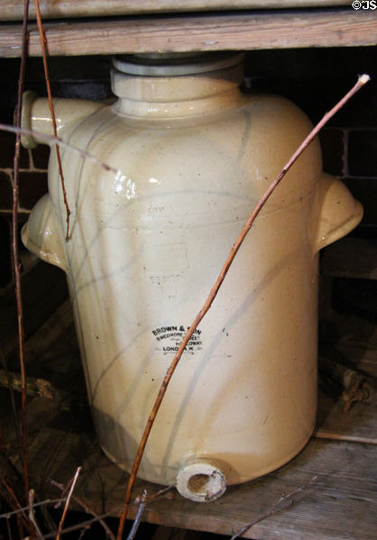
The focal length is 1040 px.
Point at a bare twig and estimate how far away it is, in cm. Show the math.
Position in the image: (275, 508)
Endpoints: (230, 539), (316, 477)
Apparent size = sqrt((316 - 230)^2 + (539 - 477)^2) = 106 px
Physical size ≈ 12.7 cm
Depth = focal length * physical size / apparent size = 1040 * 12.7 / 106 = 124.6 cm
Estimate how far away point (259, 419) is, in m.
1.25
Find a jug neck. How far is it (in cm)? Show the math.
Position in the image: (177, 85)
Endpoints: (113, 88), (241, 81)
Apparent size = sqrt((241 - 113)^2 + (88 - 81)^2) = 128 px
Physical size ≈ 14.2 cm
Depth = focal length * physical size / apparent size = 1040 * 14.2 / 128 = 115.4 cm
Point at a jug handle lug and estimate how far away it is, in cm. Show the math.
Position in the image: (44, 234)
Endpoints: (37, 202), (64, 271)
Apparent size = sqrt((64 - 37)^2 + (271 - 202)^2) = 74 px
Physical size ≈ 8.9 cm
Depth = focal length * physical size / apparent size = 1040 * 8.9 / 74 = 125.1 cm
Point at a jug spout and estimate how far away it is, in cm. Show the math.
Position in the image: (43, 116)
Endpoints: (22, 124), (102, 103)
Apparent size = sqrt((102 - 22)^2 + (124 - 103)^2) = 83 px
Physical size ≈ 9.7 cm
Depth = focal length * physical size / apparent size = 1040 * 9.7 / 83 = 121.5 cm
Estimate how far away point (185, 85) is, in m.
1.14
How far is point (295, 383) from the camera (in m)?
1.27
